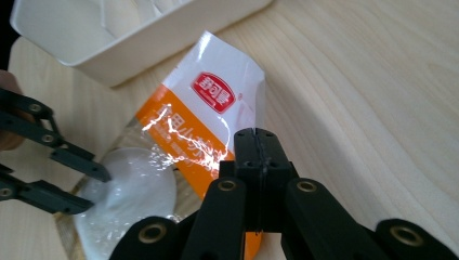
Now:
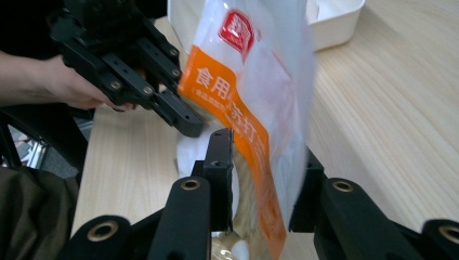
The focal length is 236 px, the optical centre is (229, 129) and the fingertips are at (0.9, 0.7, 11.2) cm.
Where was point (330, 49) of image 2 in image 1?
[252, 16]
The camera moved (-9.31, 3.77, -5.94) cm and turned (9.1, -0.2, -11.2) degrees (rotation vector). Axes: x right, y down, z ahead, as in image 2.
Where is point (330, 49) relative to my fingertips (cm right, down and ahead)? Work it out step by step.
Match in image 1: (252, 16)
Lens distortion: small
With the camera's turn undone = (252, 16) rotated by (-9.1, 0.2, 11.2) degrees = (268, 65)
Disparity in x = 268 - 330 = -62 px
Pixels from centre = 268 - 229 = 39 px
Depth = (focal length * move right - pixels from centre * move ahead) / disparity = (236 * (-9.31) - 39 * (-5.94)) / (-62) = (-2197.16 - (-231.66)) / (-62) = -1965.5 / (-62) = 31.7 cm
Right of the camera: about 13.8 cm
Down from the camera: about -10.9 cm
From the fingertips = (right, down, depth) - fingertips = (13.8, -10.9, 31.7) - (0.9, 0.7, 11.2) = (12.9, -11.6, 20.5) cm
Between the fingers? no
